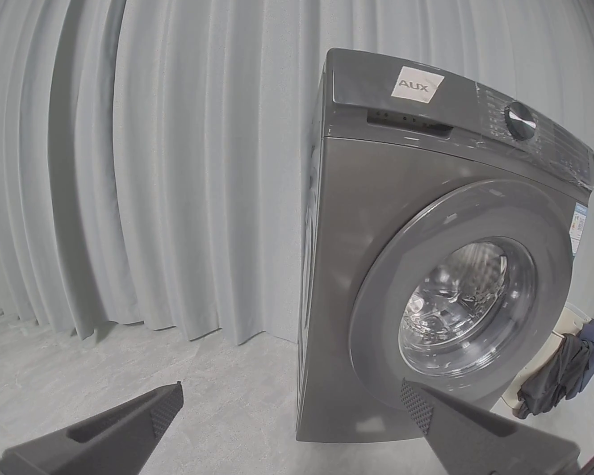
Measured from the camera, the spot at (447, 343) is 455 millimeters away.
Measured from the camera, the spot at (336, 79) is 263 millimeters away.
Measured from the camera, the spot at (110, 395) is 527 millimeters away.
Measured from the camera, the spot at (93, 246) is 734 millimeters away.
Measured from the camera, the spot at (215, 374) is 708 millimeters away.
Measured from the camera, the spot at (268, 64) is 671 millimeters away.
